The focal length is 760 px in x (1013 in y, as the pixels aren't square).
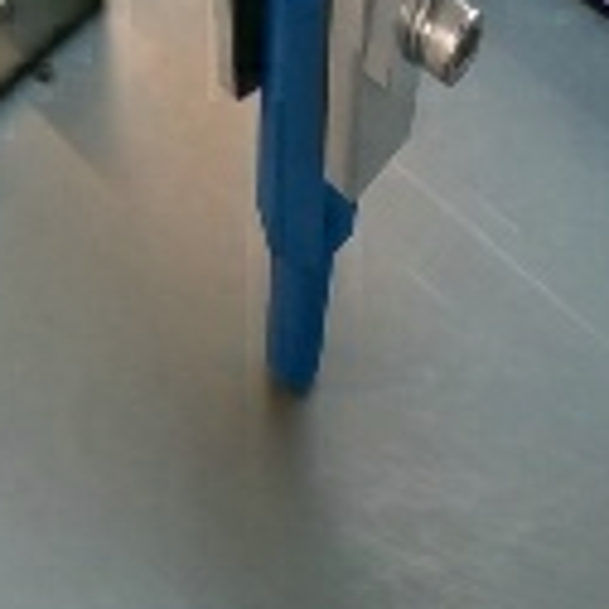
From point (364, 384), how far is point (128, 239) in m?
0.08

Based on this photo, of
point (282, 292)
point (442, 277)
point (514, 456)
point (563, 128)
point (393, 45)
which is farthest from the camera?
point (563, 128)

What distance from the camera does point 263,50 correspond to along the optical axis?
0.15 meters

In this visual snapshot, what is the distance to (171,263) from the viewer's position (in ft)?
0.74

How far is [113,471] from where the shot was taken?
0.20 metres

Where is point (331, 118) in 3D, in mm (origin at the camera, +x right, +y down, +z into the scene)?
(5, -25, 136)

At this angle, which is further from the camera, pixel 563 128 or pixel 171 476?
pixel 563 128

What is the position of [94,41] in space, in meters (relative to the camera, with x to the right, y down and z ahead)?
(-0.074, -0.070, 0.259)

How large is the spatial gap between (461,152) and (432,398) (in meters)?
0.07

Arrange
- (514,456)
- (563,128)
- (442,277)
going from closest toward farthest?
(514,456), (442,277), (563,128)

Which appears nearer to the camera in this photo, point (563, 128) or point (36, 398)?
point (36, 398)

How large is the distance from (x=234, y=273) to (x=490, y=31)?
12.1 cm

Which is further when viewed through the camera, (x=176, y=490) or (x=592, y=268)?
(x=592, y=268)

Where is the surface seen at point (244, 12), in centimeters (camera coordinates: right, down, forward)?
(-1.1, -4.1, 14.0)

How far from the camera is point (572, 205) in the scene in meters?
0.24

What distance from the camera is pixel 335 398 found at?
211 millimetres

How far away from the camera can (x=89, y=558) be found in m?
0.19

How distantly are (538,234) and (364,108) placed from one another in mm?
124

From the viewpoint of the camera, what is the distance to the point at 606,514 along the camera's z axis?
20.3cm

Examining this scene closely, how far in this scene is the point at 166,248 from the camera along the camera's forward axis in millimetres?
227

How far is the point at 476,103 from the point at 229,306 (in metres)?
0.10

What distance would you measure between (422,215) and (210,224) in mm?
66

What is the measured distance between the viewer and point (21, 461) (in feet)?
0.65
